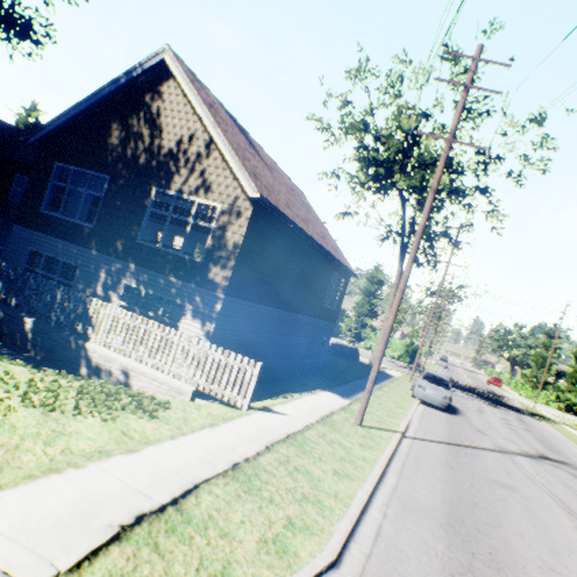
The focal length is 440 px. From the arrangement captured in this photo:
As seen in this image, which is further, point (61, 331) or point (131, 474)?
point (61, 331)

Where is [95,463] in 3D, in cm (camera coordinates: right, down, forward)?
(-261, 238, 590)

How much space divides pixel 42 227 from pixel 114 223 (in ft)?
11.6

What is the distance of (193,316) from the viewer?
14584mm

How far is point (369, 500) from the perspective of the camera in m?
7.87

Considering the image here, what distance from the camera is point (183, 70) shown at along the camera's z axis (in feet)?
51.2

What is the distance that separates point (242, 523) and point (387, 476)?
490 centimetres

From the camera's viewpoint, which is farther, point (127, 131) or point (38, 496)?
point (127, 131)

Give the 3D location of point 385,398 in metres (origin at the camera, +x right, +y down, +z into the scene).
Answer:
(4.49, 5.05, 19.81)

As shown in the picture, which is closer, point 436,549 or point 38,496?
point 38,496

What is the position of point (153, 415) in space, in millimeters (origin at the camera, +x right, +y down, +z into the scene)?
(-2605, 2465, 8398)

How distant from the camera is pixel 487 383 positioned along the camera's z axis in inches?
2654

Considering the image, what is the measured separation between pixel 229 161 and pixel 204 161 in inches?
50.7

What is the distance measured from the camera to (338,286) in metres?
26.4

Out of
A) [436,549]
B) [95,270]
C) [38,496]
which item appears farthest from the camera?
[95,270]

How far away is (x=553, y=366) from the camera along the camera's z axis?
229 ft

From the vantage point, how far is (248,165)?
50.6ft

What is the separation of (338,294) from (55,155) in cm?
1669

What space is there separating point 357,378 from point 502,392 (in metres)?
44.2

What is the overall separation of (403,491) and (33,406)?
715 cm

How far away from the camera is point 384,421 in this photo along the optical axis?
1462cm

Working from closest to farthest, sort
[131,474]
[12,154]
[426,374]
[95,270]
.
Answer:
[131,474] < [95,270] < [426,374] < [12,154]

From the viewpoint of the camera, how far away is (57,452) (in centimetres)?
609
